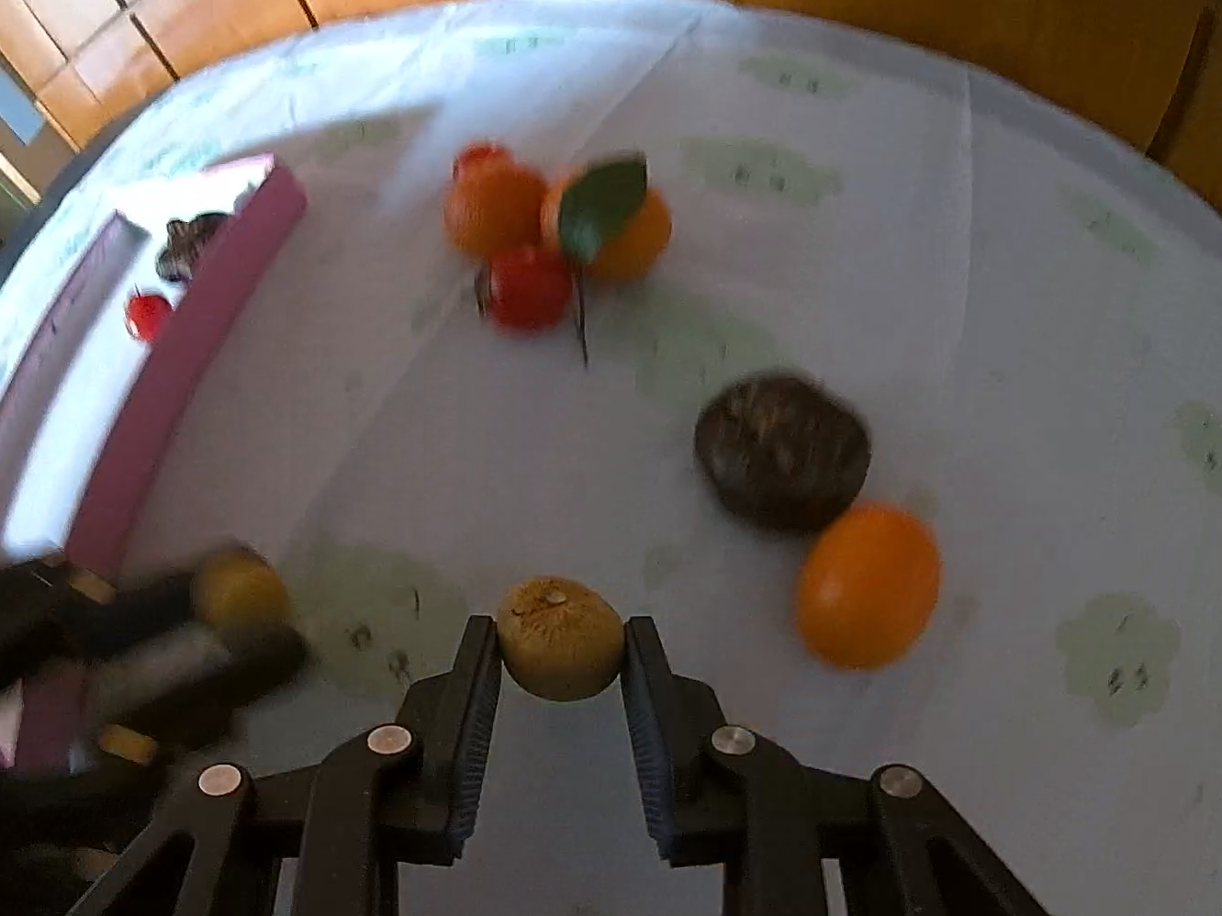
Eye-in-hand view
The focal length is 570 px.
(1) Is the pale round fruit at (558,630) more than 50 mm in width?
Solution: no
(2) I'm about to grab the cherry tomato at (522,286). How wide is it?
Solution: roughly 29 mm
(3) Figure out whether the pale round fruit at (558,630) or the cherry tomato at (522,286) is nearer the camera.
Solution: the pale round fruit
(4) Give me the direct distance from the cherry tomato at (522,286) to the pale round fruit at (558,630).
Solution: roughly 104 mm
